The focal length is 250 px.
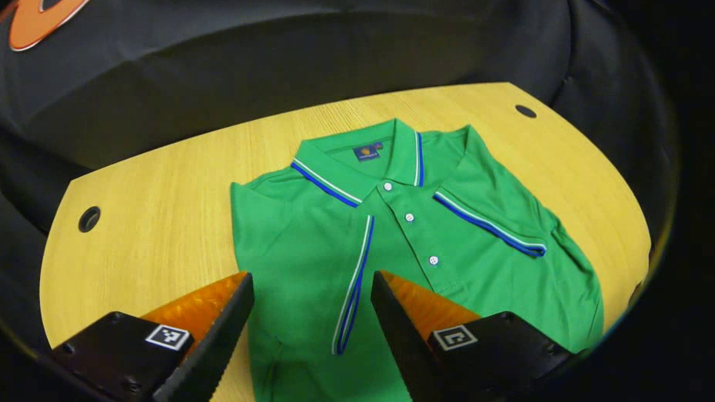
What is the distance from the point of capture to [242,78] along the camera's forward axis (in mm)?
280

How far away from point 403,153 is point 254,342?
0.894 ft

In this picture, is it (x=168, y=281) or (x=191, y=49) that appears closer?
(x=168, y=281)

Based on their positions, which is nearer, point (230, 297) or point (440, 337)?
point (440, 337)

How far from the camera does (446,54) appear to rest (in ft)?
1.227

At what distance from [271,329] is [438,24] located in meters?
0.531

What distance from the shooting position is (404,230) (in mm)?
224

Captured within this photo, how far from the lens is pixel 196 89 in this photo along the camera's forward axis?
260 millimetres

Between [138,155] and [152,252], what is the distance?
0.778 feet

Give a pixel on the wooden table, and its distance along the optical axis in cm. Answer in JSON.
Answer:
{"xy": [159, 222], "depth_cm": 21.4}

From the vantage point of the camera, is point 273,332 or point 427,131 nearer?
point 273,332

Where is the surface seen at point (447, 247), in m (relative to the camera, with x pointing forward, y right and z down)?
(0.211, 0.083, 0.048)

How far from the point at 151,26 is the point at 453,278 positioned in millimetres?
476

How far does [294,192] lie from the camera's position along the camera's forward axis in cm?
25.6

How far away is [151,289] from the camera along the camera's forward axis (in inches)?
6.32

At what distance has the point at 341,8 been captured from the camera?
24.2 centimetres

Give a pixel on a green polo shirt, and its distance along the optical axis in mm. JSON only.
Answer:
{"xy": [297, 253], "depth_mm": 208}

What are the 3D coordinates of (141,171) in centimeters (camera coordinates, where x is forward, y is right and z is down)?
(26.4, -32.6, -4.4)

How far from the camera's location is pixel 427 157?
299 mm
